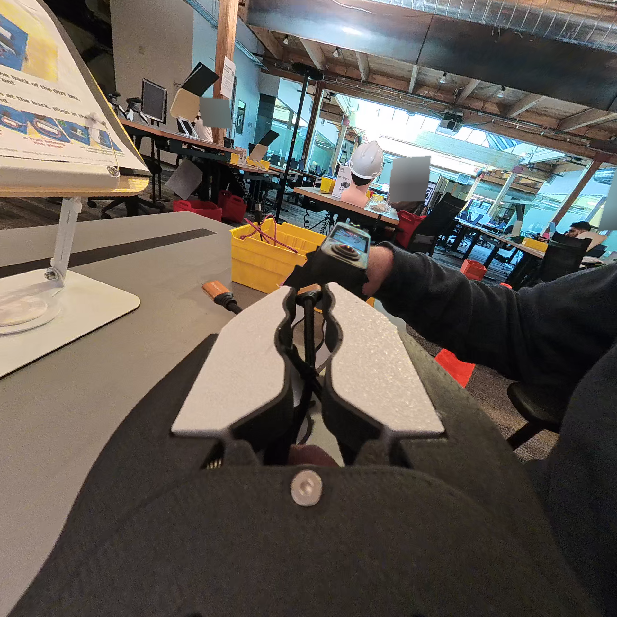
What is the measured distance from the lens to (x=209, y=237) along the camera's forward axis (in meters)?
0.716

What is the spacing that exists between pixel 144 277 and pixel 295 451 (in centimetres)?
39.5

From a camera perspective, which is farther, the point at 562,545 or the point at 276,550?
the point at 562,545

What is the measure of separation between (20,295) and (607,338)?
69.6 centimetres

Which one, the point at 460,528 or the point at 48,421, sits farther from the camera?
the point at 48,421

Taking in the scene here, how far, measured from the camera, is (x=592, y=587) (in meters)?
0.175

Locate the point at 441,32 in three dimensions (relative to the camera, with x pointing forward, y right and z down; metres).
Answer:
(3.058, 1.566, -3.263)

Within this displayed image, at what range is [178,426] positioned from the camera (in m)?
0.064

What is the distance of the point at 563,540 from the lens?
0.661ft

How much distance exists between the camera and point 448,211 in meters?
2.254

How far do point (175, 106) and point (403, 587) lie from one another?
2980mm

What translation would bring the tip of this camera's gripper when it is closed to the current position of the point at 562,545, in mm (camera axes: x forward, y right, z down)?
(58, 197, 194)

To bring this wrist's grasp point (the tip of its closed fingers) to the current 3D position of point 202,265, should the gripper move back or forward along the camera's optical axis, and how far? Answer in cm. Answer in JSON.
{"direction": "forward", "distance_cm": 40.8}

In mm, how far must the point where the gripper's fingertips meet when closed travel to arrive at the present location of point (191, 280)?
411

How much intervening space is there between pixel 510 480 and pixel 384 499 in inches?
1.12

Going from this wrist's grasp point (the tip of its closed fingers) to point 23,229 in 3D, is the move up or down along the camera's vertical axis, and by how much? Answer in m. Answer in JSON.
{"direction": "up", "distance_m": 0.137}

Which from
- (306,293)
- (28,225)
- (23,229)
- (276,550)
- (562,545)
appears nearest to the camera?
(276,550)

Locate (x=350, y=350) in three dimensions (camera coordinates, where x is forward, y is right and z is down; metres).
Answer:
(0.086, 0.014, 0.014)

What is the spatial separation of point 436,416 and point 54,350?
0.375m

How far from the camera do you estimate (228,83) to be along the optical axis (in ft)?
12.469

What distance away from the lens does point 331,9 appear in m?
3.285

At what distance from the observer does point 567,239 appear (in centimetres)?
196.7

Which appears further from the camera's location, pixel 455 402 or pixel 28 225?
pixel 28 225

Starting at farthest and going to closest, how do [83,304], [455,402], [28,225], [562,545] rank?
[28,225] > [83,304] > [562,545] > [455,402]

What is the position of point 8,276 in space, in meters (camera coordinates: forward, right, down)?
(0.356, -0.412, -0.043)

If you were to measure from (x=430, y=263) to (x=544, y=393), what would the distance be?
226mm

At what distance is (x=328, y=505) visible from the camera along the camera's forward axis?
47 mm
